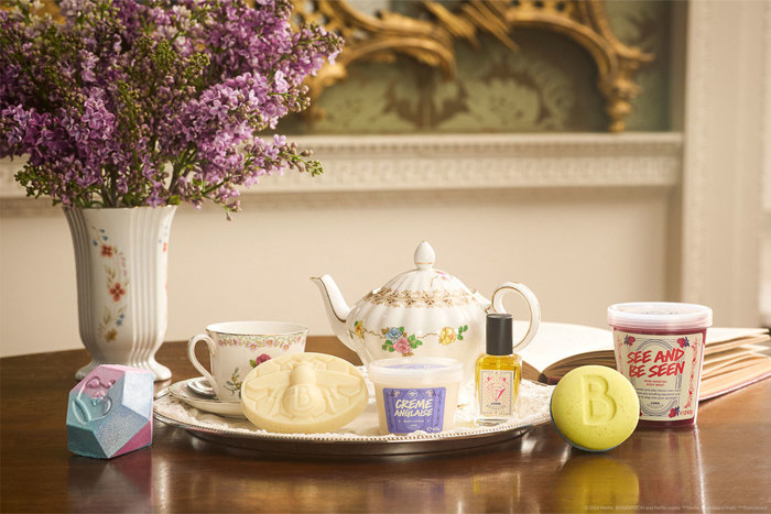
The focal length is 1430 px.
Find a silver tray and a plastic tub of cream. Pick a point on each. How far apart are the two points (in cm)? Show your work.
Silver tray: at (356, 430), depth: about 116.2 cm
Plastic tub of cream: at (662, 357), depth: about 120.3 cm
Difference in the image plane: about 26.3 cm
Depth difference = 120.3 - 116.2 = 4.1 cm
Total distance = sqrt(difference in the image plane^2 + depth difference^2) = sqrt(26.3^2 + 4.1^2) = 26.6 cm
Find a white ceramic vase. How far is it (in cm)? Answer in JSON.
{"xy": [121, 283], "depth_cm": 144.3}
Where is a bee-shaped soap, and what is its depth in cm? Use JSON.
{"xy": [303, 394], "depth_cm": 114.0}
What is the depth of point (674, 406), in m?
1.217
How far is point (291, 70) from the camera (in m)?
1.418
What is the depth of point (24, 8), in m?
1.396
